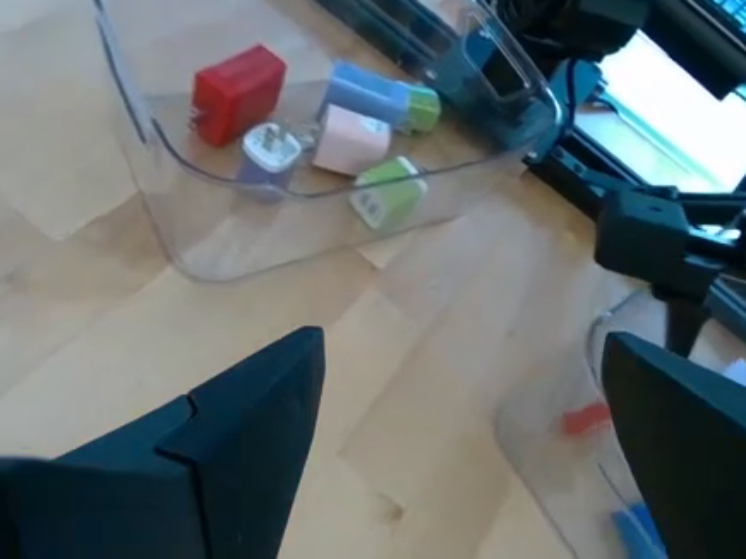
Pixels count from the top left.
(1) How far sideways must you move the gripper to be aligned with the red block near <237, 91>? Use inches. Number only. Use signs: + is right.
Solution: -4.6
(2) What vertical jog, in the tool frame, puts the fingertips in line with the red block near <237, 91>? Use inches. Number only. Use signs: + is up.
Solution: 1.3
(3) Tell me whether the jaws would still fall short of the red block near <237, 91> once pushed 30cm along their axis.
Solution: No.
